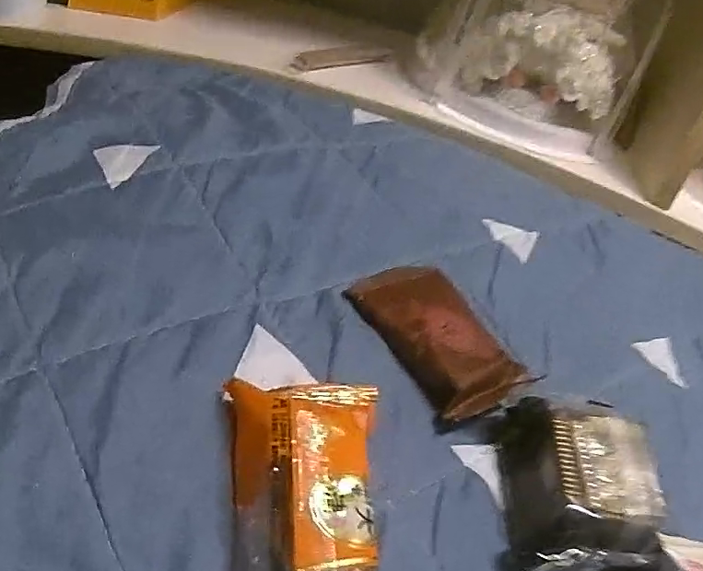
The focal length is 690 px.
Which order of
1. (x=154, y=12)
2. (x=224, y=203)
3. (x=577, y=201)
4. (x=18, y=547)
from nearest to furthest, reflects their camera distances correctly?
(x=18, y=547)
(x=224, y=203)
(x=577, y=201)
(x=154, y=12)

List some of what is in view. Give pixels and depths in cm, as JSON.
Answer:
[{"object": "bed", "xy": [27, 346], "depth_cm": 24.5}]

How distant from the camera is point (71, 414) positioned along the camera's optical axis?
22.8 centimetres

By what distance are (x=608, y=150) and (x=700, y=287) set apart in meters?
0.158

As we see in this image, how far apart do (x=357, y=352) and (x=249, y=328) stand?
0.047m

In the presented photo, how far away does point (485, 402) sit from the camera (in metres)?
0.282

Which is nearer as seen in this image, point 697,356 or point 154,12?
point 697,356

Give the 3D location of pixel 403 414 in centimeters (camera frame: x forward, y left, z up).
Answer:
(27.7, -2.1, -5.3)

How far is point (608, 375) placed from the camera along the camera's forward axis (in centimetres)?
33.5

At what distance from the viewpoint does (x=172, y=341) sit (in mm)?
268

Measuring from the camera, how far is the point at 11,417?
0.719 ft

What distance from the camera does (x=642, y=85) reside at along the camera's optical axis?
0.533m

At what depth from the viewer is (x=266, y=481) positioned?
0.215m

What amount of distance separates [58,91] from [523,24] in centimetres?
32.5

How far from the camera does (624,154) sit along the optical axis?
54.6 cm

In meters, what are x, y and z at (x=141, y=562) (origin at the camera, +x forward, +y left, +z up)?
(0.198, 0.068, -0.084)

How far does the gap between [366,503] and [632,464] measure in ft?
0.375

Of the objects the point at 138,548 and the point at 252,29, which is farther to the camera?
the point at 252,29
